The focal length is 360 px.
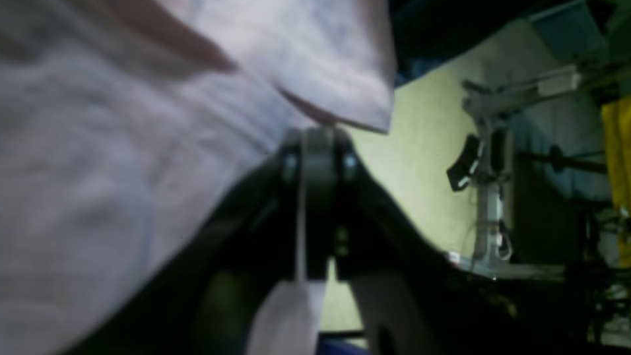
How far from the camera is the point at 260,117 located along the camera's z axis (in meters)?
0.143

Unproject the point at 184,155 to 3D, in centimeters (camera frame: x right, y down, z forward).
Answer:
(-4.4, -0.7, 12.1)

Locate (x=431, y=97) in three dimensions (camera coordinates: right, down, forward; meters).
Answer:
(0.547, -0.373, 1.692)

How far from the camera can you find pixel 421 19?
0.726 meters

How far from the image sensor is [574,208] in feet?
8.926

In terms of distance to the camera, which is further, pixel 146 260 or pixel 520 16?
pixel 520 16

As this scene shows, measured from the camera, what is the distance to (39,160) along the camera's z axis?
3.82 inches

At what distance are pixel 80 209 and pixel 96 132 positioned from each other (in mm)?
23

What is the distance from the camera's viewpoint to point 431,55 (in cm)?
80.7

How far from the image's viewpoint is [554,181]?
2.520m

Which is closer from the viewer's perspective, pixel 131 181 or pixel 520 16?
pixel 131 181

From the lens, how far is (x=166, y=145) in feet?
0.385

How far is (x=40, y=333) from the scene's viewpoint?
91 millimetres

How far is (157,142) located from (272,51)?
2.27 inches

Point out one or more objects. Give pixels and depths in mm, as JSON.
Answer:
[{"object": "T-shirt", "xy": [53, 142], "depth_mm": 100}]

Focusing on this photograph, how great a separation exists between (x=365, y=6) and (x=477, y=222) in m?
1.878

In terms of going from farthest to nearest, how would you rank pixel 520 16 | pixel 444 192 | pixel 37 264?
pixel 444 192 → pixel 520 16 → pixel 37 264

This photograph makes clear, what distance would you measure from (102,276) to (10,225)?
2.6 cm
